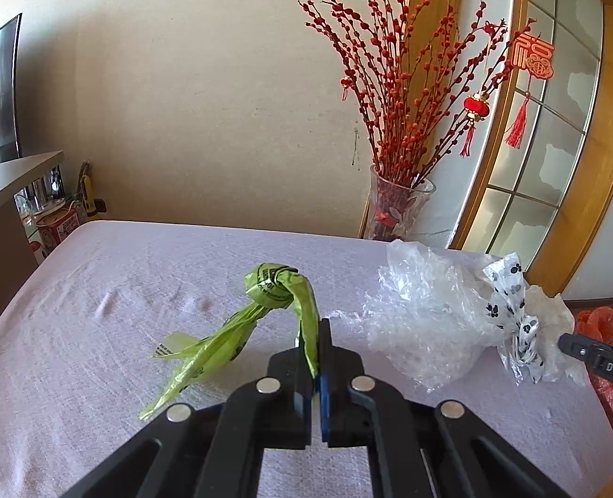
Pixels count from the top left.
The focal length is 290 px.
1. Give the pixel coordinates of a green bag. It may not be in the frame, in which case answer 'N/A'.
(269,295)
